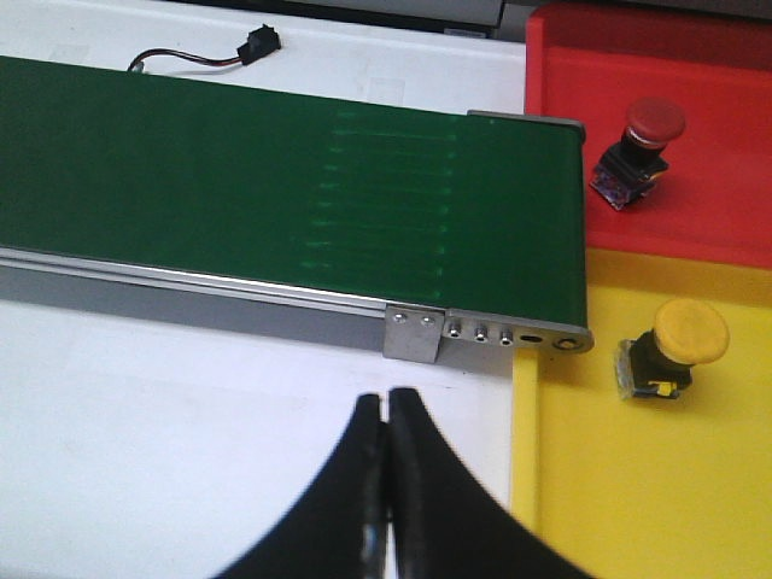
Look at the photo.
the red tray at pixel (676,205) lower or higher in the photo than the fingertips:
higher
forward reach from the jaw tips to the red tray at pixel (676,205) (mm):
335
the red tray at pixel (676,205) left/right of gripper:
right
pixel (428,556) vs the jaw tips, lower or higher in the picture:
lower
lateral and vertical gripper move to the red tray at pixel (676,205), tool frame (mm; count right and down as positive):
[219, 36]
